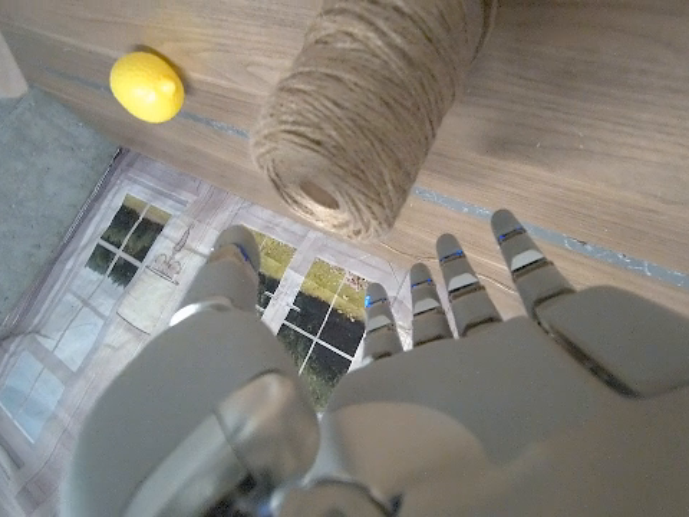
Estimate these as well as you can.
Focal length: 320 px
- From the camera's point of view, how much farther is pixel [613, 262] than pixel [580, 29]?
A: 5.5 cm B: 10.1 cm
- B
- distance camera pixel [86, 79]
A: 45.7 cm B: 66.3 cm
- A
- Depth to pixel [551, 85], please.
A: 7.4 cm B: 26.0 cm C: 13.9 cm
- C
